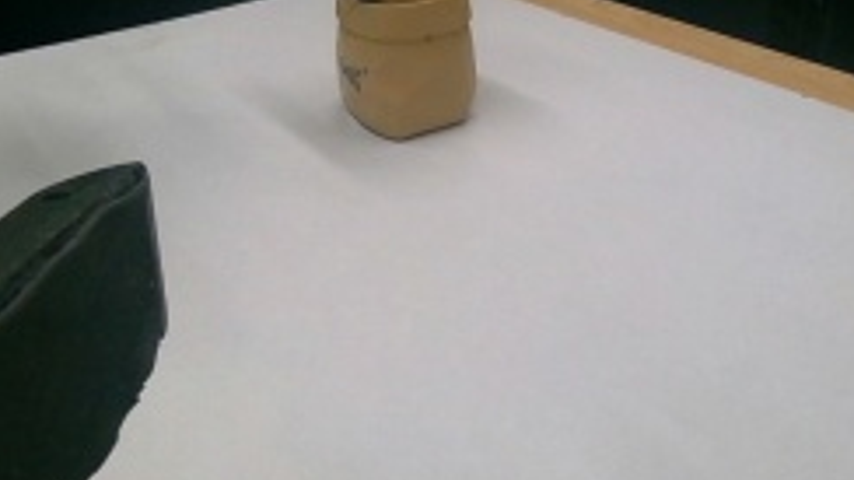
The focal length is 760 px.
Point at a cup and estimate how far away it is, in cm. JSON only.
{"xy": [404, 47], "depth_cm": 38.7}
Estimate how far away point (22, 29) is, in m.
1.027
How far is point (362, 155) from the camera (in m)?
0.400
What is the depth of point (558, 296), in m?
0.297
